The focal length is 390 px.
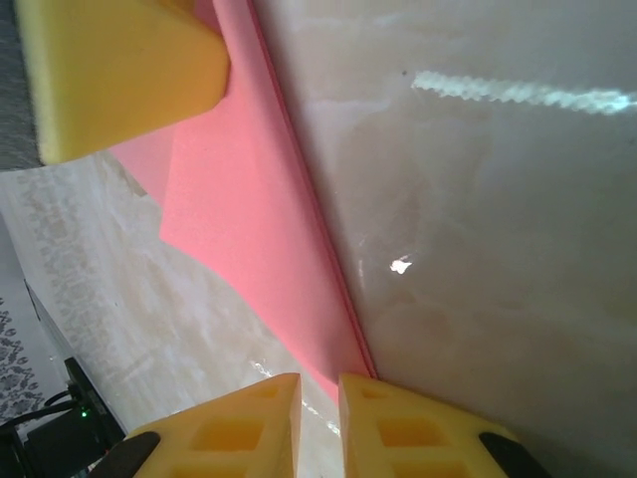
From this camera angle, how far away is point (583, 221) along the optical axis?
50 mm

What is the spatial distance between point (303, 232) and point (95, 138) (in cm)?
4.3

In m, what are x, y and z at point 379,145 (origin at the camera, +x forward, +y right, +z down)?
(0.068, 0.011, -0.017)

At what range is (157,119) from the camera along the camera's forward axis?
0.246 ft

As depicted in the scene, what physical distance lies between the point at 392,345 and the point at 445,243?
1.04 inches

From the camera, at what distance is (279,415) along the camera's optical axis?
0.069m

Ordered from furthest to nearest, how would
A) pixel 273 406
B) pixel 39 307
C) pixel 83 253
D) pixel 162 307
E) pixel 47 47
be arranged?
pixel 39 307 > pixel 83 253 > pixel 162 307 > pixel 273 406 > pixel 47 47

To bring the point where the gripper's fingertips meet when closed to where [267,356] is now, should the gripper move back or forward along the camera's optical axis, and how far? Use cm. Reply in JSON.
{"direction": "forward", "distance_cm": 2.6}

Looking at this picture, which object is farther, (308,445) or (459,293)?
(308,445)

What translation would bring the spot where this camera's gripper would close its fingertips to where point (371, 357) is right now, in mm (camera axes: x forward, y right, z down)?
(-8, 11, -10)

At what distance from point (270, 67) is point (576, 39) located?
0.054 meters

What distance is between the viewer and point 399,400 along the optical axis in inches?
2.93

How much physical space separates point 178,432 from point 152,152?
0.318 feet

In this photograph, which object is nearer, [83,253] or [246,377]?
[246,377]

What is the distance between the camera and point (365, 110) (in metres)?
0.068

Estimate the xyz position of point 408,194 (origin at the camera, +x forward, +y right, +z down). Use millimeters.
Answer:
(67, 15, -8)

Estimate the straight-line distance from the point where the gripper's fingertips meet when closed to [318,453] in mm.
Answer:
35

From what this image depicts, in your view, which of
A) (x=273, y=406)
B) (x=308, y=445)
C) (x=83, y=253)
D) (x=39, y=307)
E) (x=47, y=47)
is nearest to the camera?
(x=47, y=47)

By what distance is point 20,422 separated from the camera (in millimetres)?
369

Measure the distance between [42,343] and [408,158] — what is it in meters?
0.743

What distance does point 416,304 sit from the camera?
73 mm

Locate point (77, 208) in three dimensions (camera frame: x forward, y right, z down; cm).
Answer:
(22.7, -14.1, -2.0)

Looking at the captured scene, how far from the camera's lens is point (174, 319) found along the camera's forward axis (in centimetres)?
16.7

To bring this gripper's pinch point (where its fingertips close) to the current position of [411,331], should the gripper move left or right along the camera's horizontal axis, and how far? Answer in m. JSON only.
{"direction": "right", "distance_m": 0.017}

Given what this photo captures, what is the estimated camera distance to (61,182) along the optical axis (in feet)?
0.767

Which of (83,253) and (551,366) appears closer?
(551,366)
